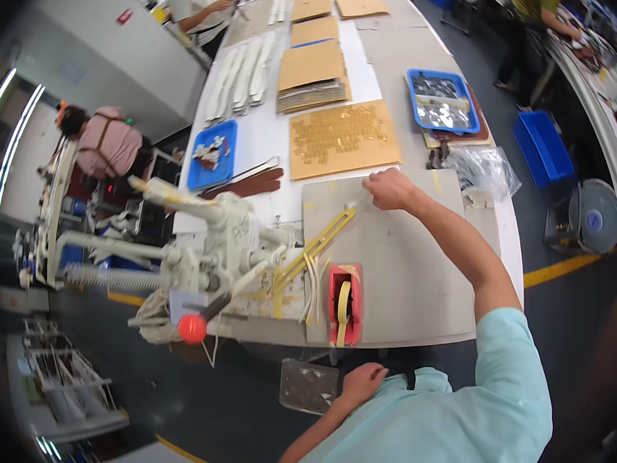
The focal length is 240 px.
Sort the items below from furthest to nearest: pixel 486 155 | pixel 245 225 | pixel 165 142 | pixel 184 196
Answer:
pixel 165 142 → pixel 486 155 → pixel 245 225 → pixel 184 196

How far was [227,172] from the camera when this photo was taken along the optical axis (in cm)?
79.9

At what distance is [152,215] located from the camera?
165.6 cm

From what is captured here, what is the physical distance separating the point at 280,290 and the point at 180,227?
51.5 centimetres

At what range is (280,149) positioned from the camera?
0.782 meters

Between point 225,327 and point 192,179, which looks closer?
point 225,327

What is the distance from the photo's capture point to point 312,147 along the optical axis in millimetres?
742

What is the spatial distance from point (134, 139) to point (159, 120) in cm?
47.0

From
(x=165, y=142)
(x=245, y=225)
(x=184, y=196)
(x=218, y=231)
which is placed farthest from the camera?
(x=165, y=142)

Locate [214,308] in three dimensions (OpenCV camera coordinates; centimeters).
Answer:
(-12.2, 10.1, 28.0)

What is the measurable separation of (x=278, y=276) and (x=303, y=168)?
1.128ft

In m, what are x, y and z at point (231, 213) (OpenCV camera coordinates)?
(-0.147, -0.034, 0.435)

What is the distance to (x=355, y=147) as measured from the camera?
70.6 centimetres

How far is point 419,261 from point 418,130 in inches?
16.46

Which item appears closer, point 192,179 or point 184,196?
point 184,196

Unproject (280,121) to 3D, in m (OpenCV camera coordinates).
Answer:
(-0.108, -0.404, 0.807)

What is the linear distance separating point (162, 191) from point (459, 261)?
48.3 centimetres

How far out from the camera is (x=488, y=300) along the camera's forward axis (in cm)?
25.5

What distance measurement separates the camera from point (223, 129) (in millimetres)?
840

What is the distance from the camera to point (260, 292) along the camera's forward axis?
0.650m

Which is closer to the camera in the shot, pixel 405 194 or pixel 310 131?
pixel 405 194

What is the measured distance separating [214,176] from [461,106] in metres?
0.913

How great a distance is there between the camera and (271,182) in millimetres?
765
